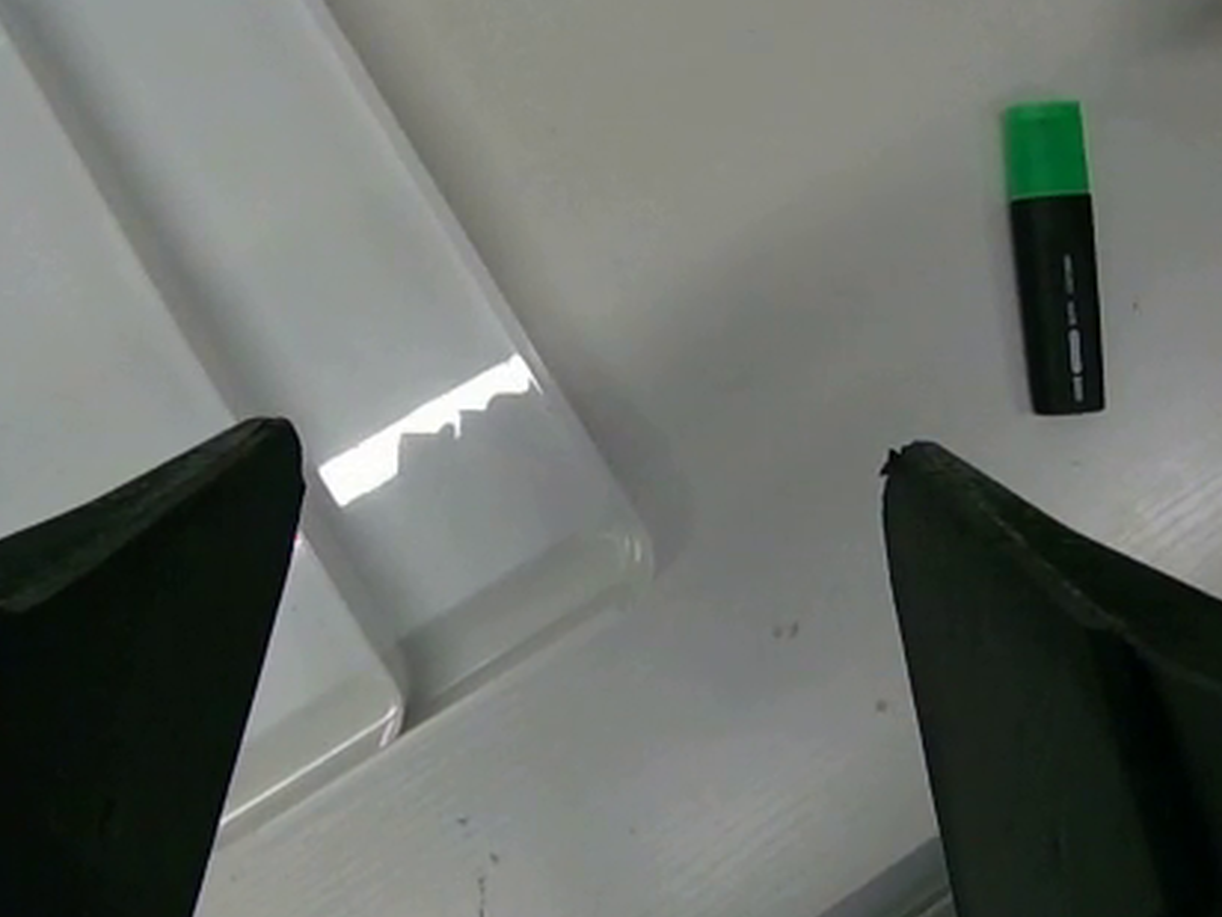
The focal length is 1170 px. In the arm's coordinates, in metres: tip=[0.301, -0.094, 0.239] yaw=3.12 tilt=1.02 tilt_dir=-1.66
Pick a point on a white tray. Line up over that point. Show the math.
White tray: pixel (75, 197)
Spot straight below the gripper: (541, 469)
Error right in the picture ≈ -0.147 m
Error up in the picture ≈ 0.083 m
Picture right, in the arm's axes = (cos(yaw), sin(yaw)) = (cos(3.12), sin(3.12)) = (-1.000, 0.022)
Picture up, in the arm's axes = (-sin(yaw), cos(yaw)) = (-0.022, -1.000)
Move = error right × picture right + error up × picture up = -0.147 × (-1.000, 0.022) + 0.083 × (-0.022, -1.000) = (0.145, -0.086) m
Goal = tip + move = (0.301, -0.094) + (0.145, -0.086) = (0.446, -0.180) m
Distance to move = √(0.145² + (-0.086)²) = 0.169 m
Lined up before the move (within 0.02 m)? 0.169 ≥ 0.02, so no
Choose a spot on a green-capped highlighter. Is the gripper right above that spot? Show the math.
Green-capped highlighter: pixel (1051, 197)
Spot straight below the gripper: (541, 469)
Error right in the picture ≈ 0.166 m
Error up in the picture ≈ 0.090 m
Picture right, in the arm's axes = (cos(yaw), sin(yaw)) = (cos(3.12), sin(3.12)) = (-1.000, 0.022)
Picture up, in the arm's axes = (-sin(yaw), cos(yaw)) = (-0.022, -1.000)
Move = error right × picture right + error up × picture up = 0.166 × (-1.000, 0.022) + 0.090 × (-0.022, -1.000) = (-0.168, -0.086) m
Goal = tip + move = (0.301, -0.094) + (-0.168, -0.086) = (0.133, -0.180) m
Distance to move = √((-0.168)² + (-0.086)²) = 0.189 m
Lined up (within 0.02 m)? 0.189 ≥ 0.02, so no
